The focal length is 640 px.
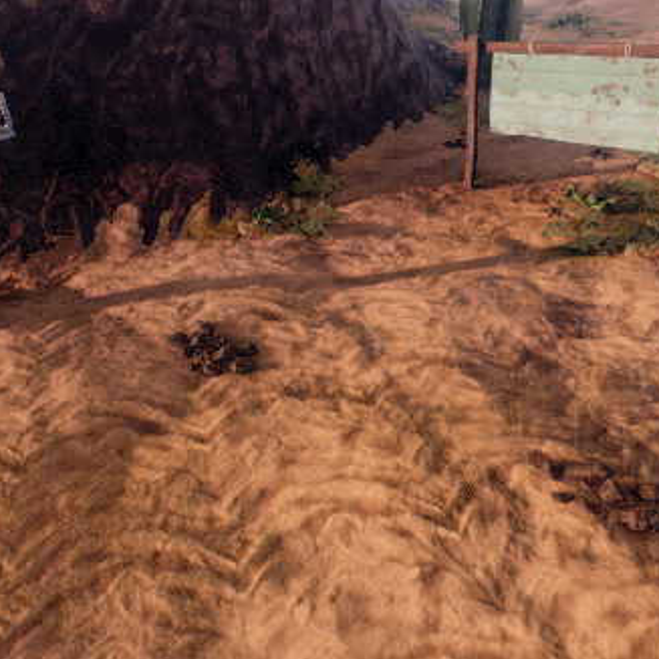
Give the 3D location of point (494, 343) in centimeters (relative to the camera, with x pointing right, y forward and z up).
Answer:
(156, 636, -12)

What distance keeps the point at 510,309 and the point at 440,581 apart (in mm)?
3581

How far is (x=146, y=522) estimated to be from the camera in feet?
14.7

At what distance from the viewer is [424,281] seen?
7.60 m

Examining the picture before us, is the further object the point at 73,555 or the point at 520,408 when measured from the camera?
the point at 520,408

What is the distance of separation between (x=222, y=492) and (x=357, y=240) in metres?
4.77

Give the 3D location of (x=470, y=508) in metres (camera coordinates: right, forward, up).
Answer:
(0.93, 4.50, -1.19)

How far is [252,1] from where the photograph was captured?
11168 millimetres

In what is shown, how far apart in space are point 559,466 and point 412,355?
1.80 meters

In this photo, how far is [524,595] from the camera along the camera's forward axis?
3920 mm

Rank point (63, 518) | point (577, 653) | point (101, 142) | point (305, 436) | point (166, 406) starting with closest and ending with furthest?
point (577, 653)
point (63, 518)
point (305, 436)
point (166, 406)
point (101, 142)

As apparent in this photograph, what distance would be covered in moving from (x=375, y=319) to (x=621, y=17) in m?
29.1

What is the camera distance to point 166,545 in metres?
4.30

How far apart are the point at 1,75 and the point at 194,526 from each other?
733 centimetres

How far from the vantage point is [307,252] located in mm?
8225

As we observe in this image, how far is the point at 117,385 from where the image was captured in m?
5.66

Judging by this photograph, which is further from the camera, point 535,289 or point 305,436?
point 535,289

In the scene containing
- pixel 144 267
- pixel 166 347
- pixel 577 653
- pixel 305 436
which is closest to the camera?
pixel 577 653

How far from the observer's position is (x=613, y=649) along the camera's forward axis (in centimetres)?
362

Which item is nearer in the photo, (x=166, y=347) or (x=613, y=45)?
(x=166, y=347)

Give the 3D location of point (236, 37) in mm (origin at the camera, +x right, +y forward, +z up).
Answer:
(-1607, 10625, 5008)

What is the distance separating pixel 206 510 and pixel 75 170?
5.99 metres

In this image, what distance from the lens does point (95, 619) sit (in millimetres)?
3867
